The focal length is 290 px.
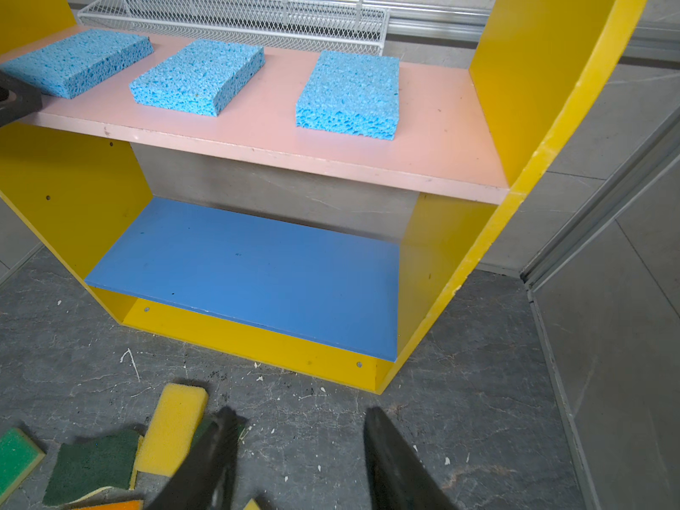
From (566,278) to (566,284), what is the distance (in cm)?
1.0

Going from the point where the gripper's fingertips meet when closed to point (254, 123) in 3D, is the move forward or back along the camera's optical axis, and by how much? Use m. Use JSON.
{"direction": "forward", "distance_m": 0.126}

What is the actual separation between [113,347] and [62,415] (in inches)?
4.52

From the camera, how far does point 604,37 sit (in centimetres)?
14.3

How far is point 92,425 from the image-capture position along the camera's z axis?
40.5cm

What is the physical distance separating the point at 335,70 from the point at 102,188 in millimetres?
407

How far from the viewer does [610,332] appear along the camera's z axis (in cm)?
54.3

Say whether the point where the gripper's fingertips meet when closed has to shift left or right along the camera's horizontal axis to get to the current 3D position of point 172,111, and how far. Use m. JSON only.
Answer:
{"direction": "left", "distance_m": 0.123}

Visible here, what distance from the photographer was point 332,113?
8.30 inches

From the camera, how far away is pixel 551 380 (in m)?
0.568

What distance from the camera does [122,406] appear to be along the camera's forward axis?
0.428 m

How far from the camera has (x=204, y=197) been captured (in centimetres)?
73.8

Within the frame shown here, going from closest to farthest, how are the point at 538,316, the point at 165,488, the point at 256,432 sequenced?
the point at 165,488 → the point at 256,432 → the point at 538,316

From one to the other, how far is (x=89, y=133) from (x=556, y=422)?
0.724 metres

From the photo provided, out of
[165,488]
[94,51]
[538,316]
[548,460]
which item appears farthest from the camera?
[538,316]

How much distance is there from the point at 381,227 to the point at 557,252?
0.352 m

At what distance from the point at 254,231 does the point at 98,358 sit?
1.175ft

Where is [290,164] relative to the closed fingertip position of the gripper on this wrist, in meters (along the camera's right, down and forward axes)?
(-0.022, -0.111, 0.109)

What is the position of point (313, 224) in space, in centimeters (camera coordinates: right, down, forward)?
(-7.6, -7.4, 74.5)

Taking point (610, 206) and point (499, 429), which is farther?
point (610, 206)

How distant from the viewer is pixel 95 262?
1.368ft

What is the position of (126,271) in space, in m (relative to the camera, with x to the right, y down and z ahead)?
(-0.345, 0.024, 0.419)

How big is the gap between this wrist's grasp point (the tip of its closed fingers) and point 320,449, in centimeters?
41.7

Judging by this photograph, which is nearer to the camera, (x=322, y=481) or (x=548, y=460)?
(x=322, y=481)

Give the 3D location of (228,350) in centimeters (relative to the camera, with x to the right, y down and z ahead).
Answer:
(-20.6, 16.4, 50.0)

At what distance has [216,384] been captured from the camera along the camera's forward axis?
18.53 inches
